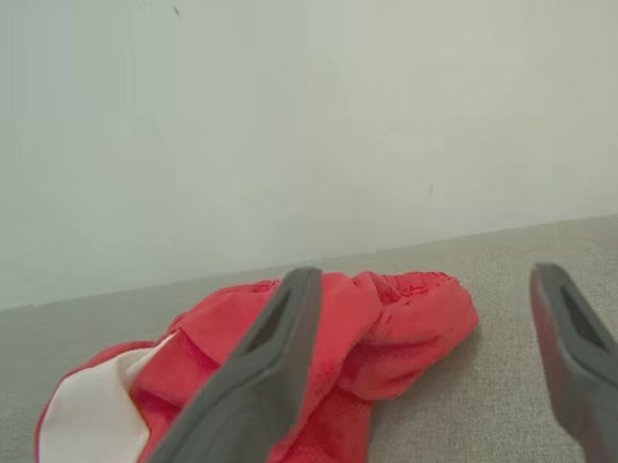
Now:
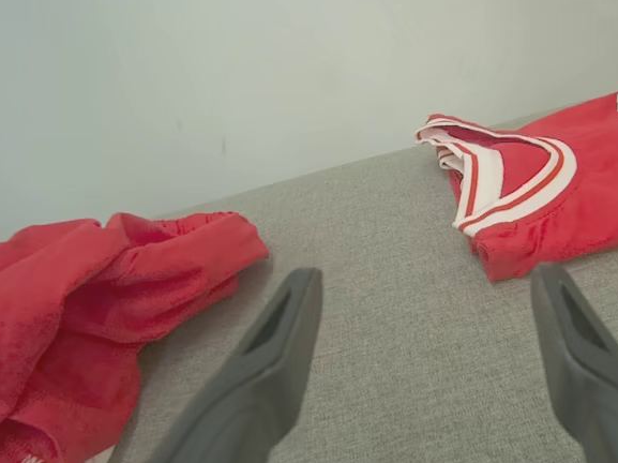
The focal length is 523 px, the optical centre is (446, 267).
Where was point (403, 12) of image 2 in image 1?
[596, 83]
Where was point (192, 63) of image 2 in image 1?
[390, 118]
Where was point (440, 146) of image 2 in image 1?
out of view
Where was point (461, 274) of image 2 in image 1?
out of view
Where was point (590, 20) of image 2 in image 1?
out of view
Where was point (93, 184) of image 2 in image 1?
[285, 218]
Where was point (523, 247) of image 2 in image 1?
out of view
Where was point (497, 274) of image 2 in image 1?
out of view
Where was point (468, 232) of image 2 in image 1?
out of view
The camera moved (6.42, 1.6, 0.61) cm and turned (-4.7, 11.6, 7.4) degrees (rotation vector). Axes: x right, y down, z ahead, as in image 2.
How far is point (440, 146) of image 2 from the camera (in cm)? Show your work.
Same point in image 1: out of view, so can't triangulate
Estimated depth ≈ 36.6 cm
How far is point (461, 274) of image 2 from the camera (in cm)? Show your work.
Same point in image 1: out of view, so can't triangulate
Estimated depth ≈ 27.3 cm
